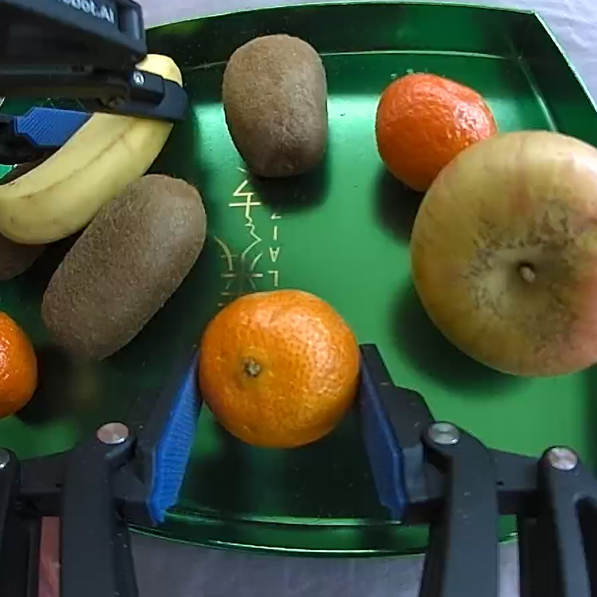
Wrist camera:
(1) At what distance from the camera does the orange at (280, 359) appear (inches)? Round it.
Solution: 4 inches.
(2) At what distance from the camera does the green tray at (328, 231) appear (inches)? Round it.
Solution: 6 inches.
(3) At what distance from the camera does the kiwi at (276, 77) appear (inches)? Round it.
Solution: 6 inches.
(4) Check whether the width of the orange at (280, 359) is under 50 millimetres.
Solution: Yes.
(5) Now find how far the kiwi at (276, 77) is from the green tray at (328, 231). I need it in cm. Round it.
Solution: 6 centimetres.
